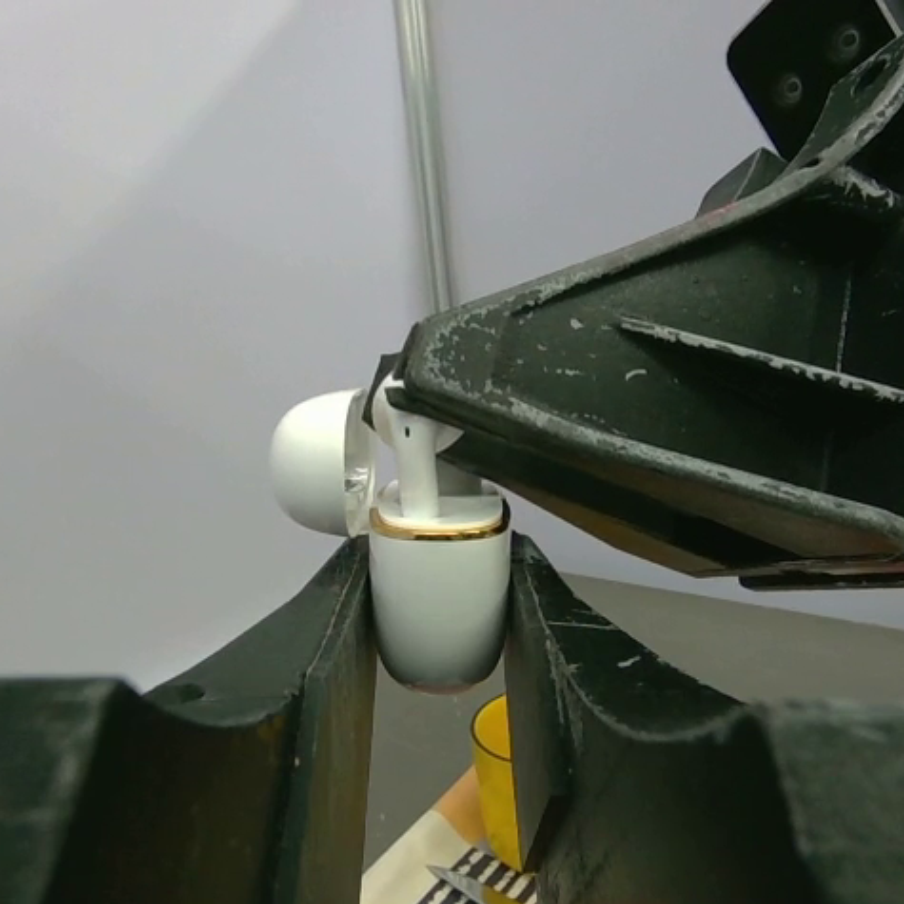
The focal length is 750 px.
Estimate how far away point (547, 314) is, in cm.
11.5
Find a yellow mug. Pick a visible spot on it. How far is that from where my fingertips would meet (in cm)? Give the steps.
Where the fingertips would meet: pixel (440, 553), depth: about 14.9 cm
Yellow mug: pixel (491, 724), depth: about 49.9 cm
Forward = object depth - fingertip depth = 49.9 - 14.9 = 35.0 cm
Right of the fingertips: about 3.7 cm
Down from the fingertips: about 16.0 cm
Straight-line distance = sqrt(forward^2 + right^2 + down^2) = sqrt(35.0^2 + 3.7^2 + 16.0^2) = 38.7 cm
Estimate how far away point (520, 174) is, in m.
0.95
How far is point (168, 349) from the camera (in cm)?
78.5
